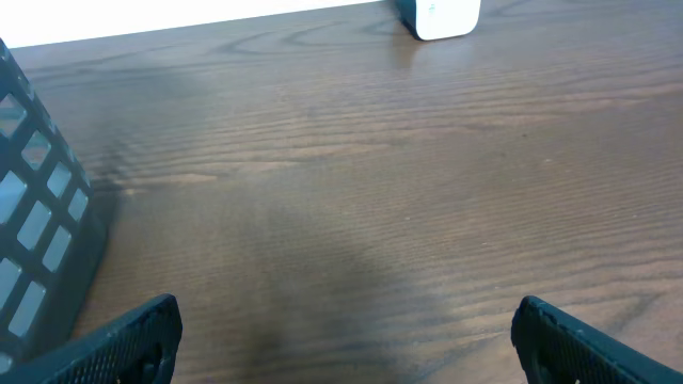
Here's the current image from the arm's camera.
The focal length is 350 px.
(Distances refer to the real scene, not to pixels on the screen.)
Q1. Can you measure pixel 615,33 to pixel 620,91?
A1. ~16.0 cm

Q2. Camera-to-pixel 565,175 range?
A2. ~29.6 cm

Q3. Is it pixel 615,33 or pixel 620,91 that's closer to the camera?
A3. Pixel 620,91

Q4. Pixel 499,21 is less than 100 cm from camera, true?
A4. Yes

